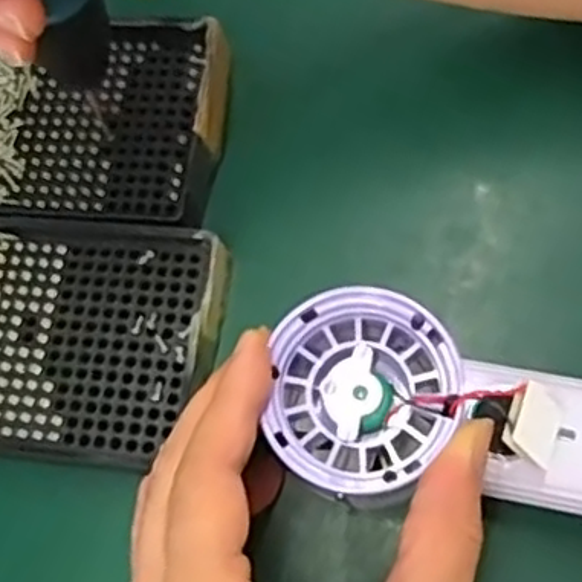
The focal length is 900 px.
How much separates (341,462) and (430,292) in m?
0.088

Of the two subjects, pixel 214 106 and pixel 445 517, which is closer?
pixel 445 517

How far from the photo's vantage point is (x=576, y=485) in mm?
273

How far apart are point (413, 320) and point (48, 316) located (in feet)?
0.470

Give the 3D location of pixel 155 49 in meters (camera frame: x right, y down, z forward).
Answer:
(-0.056, -0.100, 0.372)

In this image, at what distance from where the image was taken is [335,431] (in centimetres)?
28.0

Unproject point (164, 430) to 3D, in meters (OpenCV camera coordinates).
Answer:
(-0.045, 0.050, 0.323)

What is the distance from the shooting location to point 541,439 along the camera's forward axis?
263mm

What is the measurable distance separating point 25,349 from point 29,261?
0.035 metres

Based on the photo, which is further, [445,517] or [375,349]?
[375,349]

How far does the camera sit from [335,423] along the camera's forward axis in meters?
0.281

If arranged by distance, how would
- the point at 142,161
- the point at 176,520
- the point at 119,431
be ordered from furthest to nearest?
the point at 142,161, the point at 119,431, the point at 176,520

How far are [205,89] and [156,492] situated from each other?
0.536ft

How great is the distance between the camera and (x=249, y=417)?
0.258 m

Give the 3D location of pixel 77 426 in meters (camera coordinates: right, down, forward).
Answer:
(-0.078, 0.049, 0.328)

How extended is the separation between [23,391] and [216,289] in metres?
0.081

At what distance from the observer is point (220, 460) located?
248 mm

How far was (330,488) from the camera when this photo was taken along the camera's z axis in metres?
0.266

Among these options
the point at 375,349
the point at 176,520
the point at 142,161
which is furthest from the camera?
the point at 142,161

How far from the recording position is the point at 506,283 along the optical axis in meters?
0.337

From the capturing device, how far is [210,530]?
9.30 inches

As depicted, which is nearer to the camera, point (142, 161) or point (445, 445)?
point (445, 445)

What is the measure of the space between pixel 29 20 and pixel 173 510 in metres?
0.140
